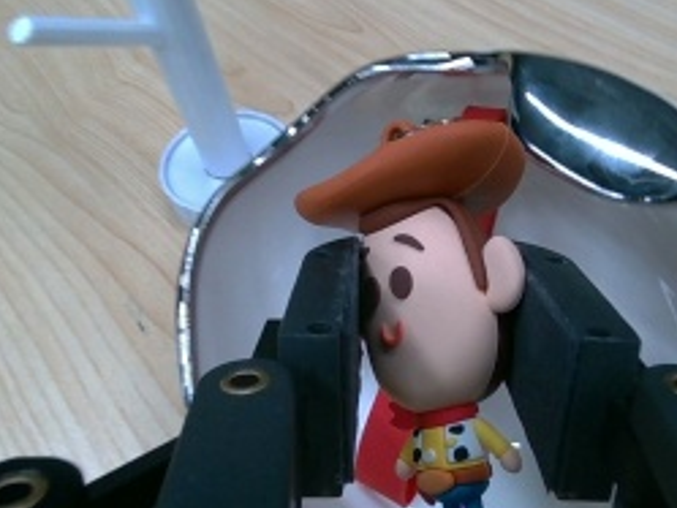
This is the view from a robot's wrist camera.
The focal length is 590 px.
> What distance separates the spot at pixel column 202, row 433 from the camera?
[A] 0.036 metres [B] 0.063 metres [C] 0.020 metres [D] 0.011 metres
[B] 0.063 metres
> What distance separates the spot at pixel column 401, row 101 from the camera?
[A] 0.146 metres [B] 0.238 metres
[A] 0.146 metres
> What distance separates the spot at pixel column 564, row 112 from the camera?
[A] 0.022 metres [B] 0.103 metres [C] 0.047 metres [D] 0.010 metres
[B] 0.103 metres
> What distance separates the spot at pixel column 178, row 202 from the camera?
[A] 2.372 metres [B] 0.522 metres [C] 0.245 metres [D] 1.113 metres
[C] 0.245 metres
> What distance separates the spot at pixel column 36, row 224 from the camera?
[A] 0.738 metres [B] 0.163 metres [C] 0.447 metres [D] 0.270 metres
[D] 0.270 metres
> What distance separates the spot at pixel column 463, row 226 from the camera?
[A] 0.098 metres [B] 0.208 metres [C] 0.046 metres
[A] 0.098 metres
